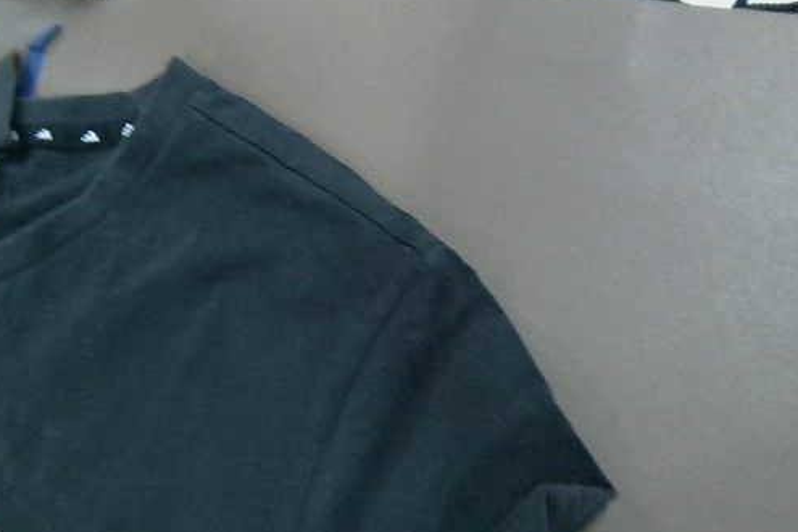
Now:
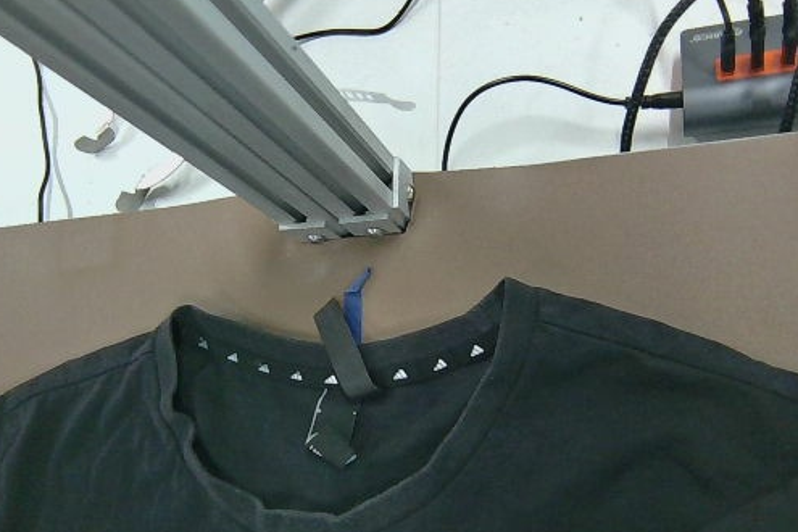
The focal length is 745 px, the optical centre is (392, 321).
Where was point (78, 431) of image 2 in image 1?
out of view
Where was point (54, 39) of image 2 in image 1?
out of view
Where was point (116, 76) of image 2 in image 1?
out of view
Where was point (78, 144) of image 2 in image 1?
out of view
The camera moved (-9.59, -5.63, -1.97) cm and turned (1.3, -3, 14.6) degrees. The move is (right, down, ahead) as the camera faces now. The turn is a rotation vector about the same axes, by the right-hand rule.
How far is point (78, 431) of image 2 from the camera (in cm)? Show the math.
Match in image 1: out of view, so can't triangulate
Estimated depth ≈ 42.1 cm
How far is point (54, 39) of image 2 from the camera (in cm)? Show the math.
Match in image 1: out of view, so can't triangulate
Estimated depth ≈ 22.0 cm
